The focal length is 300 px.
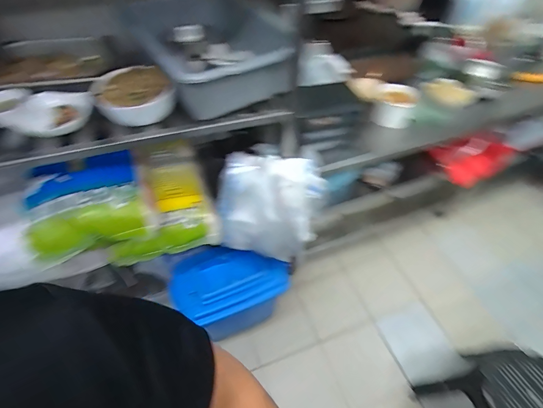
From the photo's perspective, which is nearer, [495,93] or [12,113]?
[12,113]

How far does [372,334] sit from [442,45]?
134.9 centimetres

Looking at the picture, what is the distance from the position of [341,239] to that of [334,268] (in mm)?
162

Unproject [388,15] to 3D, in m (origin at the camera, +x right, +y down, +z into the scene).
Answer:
(0.620, -1.003, 1.585)

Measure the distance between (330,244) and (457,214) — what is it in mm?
801

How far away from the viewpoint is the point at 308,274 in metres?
1.538

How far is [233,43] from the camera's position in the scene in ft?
3.325

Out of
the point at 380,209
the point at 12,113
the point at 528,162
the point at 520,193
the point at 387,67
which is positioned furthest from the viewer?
the point at 528,162

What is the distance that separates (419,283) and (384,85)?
1.041 m

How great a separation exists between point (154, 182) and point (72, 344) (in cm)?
90.5

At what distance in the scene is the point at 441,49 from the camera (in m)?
1.292

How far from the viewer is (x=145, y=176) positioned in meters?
0.996

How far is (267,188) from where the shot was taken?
0.910 meters

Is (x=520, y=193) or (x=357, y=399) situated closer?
(x=357, y=399)

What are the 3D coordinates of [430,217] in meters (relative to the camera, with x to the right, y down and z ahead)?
(0.932, 0.081, 1.751)

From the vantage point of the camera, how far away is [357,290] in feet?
5.063

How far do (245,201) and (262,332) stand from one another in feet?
2.519

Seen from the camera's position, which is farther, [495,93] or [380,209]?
[380,209]

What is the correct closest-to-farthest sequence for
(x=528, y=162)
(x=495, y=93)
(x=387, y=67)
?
(x=495, y=93) < (x=387, y=67) < (x=528, y=162)

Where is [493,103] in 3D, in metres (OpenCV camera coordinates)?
(0.889, -0.402, 1.196)

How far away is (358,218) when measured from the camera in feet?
5.498

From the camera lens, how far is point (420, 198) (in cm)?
174.0

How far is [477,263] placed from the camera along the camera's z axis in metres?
1.648
